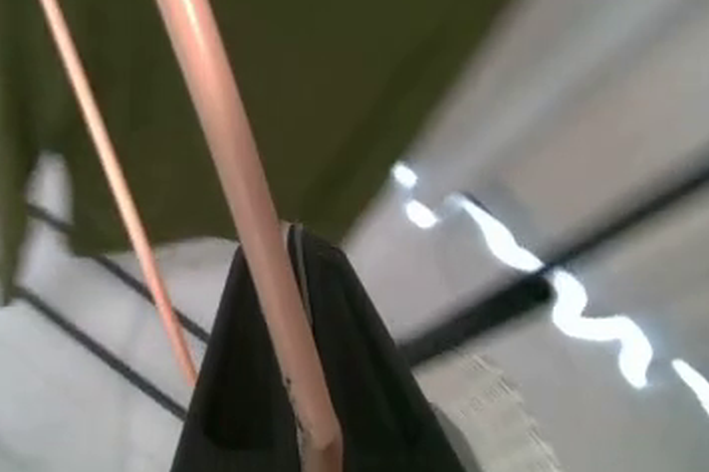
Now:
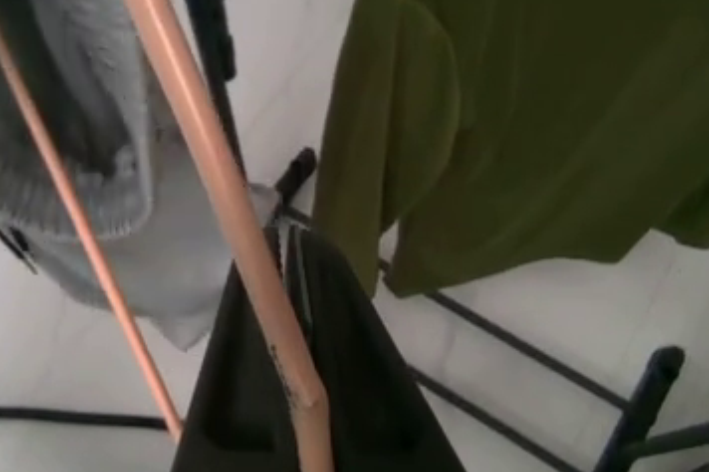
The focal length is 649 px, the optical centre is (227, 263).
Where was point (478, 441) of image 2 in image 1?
[150, 417]
